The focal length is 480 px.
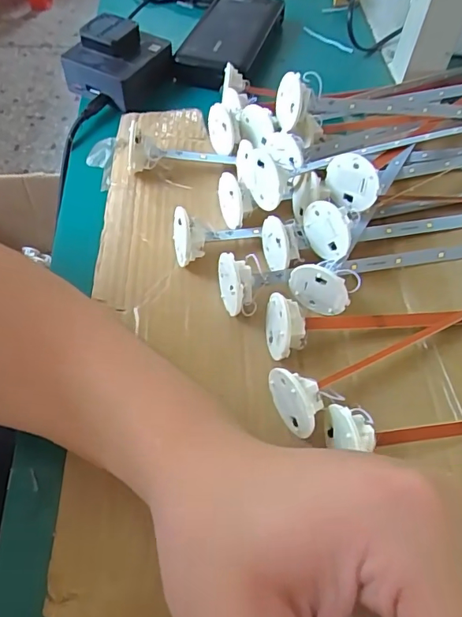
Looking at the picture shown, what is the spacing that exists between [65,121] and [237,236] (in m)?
1.650

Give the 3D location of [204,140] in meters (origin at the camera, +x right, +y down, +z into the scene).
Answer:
(-0.022, -0.140, 0.401)

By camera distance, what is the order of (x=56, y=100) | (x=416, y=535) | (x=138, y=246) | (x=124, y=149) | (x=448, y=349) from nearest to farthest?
1. (x=416, y=535)
2. (x=448, y=349)
3. (x=138, y=246)
4. (x=124, y=149)
5. (x=56, y=100)

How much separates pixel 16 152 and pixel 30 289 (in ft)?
5.146

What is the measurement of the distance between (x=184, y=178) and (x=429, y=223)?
7.37 inches

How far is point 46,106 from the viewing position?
1.766 m

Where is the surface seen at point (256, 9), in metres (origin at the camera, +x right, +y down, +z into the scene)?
(0.027, -0.314, 0.504)

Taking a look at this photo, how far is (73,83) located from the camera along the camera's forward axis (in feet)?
1.421

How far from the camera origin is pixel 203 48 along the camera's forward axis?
0.457 metres

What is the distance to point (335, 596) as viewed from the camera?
4.49 inches

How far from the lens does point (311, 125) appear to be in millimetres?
361

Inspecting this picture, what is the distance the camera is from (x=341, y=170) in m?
0.320

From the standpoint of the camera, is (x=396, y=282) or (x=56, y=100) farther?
(x=56, y=100)

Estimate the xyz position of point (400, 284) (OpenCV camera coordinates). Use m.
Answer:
(0.115, -0.016, 0.326)

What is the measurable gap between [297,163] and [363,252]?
0.252 ft

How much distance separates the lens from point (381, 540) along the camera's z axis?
10.6 centimetres

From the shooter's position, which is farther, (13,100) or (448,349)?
(13,100)

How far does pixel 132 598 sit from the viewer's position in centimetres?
22.2

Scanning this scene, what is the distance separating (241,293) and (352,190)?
0.109 m

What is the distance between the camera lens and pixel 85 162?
0.401 meters

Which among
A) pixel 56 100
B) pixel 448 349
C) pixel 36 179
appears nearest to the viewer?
pixel 448 349

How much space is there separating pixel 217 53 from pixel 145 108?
0.298 ft
